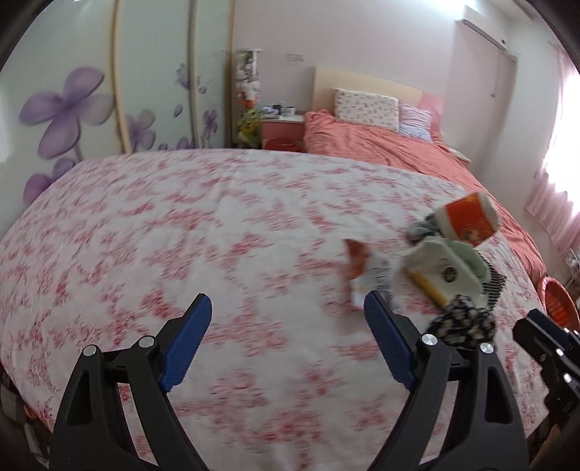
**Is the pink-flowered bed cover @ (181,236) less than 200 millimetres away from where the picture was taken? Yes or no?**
No.

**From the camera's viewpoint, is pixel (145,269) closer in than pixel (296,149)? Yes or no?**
Yes.

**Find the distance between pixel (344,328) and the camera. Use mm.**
179 millimetres.

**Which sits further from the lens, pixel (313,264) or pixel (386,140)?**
Pixel (386,140).

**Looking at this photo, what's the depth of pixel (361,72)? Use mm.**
1788 millimetres.

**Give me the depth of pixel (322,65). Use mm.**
1786 millimetres.

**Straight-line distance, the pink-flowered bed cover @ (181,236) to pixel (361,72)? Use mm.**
2473 millimetres.

